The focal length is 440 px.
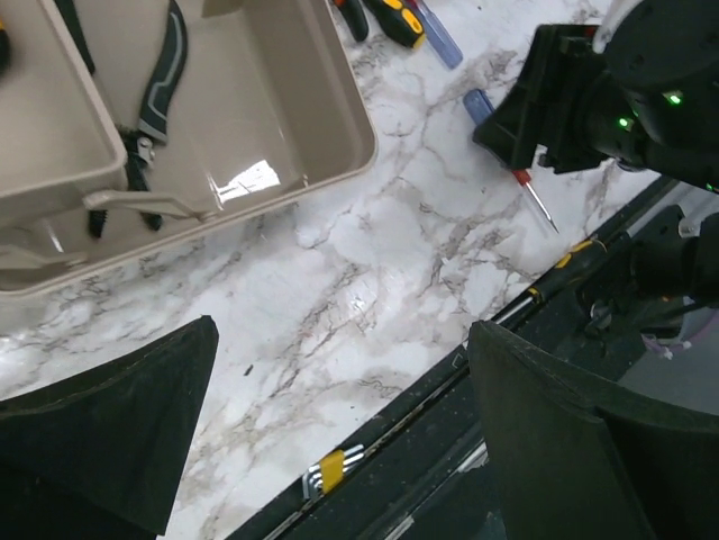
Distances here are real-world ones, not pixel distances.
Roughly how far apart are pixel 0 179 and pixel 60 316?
14.2 cm

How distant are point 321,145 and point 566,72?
6.91 inches

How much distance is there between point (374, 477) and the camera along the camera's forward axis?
14.55 inches

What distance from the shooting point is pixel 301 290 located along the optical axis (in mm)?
352

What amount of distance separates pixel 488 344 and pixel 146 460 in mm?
91

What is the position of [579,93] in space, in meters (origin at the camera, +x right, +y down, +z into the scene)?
(0.148, -0.123, 0.297)

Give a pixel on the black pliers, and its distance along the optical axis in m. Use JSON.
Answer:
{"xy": [158, 79], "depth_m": 0.302}

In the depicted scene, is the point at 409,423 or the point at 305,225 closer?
the point at 305,225

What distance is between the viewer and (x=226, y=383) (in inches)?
12.84

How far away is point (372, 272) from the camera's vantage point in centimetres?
37.6

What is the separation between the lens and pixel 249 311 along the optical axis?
335 mm

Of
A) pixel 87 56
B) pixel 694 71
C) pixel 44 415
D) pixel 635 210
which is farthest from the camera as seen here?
pixel 635 210

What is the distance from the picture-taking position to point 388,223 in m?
0.38

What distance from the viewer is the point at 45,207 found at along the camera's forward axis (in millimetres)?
170

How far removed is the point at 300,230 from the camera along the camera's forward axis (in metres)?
0.35

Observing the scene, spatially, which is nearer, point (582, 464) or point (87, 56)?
point (582, 464)

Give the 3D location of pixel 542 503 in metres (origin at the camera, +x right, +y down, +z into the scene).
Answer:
(0.037, 0.047, 0.089)

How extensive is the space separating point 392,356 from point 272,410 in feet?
0.36
